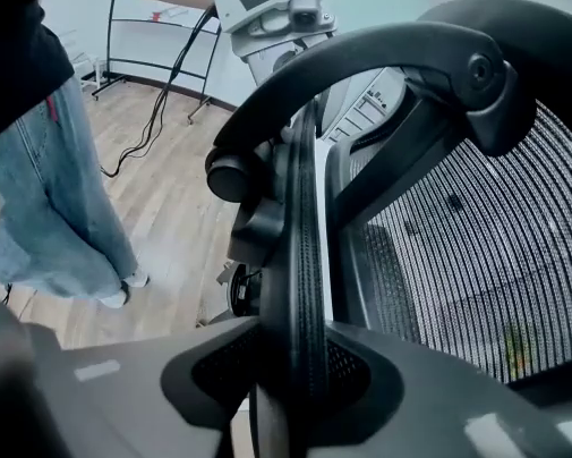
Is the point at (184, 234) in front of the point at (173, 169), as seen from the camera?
Yes.
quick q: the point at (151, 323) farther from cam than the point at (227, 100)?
No.
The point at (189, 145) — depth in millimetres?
Looks like 1289 millimetres.
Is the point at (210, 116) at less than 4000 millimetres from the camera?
Yes.
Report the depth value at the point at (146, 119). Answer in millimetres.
Around 1182 millimetres.
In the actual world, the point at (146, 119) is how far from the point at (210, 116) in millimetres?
Straight line: 650 millimetres.
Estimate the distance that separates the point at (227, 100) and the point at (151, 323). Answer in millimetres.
Close to 2239 millimetres.
